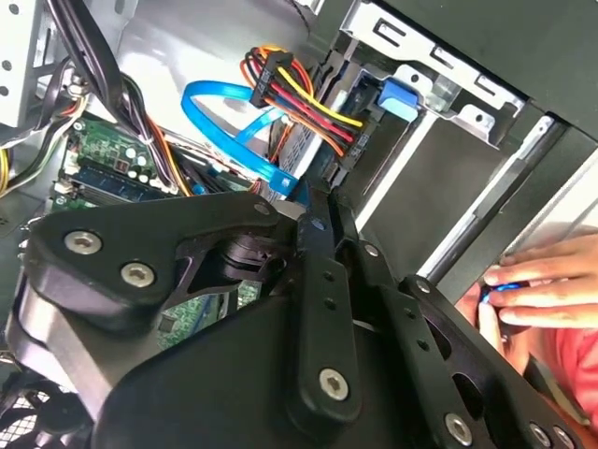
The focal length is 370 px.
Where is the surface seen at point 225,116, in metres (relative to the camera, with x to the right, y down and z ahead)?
(-0.060, -0.089, 0.312)

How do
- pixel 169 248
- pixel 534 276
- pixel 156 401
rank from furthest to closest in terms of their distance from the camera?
pixel 534 276 > pixel 169 248 > pixel 156 401

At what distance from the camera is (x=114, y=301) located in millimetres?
63

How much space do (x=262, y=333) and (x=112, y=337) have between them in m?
0.028

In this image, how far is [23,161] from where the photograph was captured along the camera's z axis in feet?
0.999

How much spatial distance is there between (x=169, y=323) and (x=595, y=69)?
0.396 meters

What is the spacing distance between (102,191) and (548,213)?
427 millimetres

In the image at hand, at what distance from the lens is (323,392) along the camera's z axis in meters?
0.060

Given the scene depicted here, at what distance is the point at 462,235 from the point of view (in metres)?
0.180

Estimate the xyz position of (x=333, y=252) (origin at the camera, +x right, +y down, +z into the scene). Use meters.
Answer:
(0.010, 0.008, 0.107)

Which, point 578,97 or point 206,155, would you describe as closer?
point 578,97

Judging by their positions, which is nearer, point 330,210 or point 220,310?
point 330,210

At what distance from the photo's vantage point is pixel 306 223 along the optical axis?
0.381ft

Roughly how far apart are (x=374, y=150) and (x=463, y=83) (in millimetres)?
46

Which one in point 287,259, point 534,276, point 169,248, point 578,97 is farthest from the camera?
point 534,276

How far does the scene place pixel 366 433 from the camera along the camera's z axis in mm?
64

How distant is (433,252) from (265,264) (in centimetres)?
10.7

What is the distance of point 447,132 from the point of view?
250 mm

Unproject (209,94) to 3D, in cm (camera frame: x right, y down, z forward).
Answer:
(-4.2, -6.2, 17.9)

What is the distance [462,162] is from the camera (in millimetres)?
216

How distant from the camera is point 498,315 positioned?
0.382m

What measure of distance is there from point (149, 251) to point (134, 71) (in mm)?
265

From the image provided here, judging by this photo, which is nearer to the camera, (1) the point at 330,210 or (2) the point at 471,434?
(2) the point at 471,434
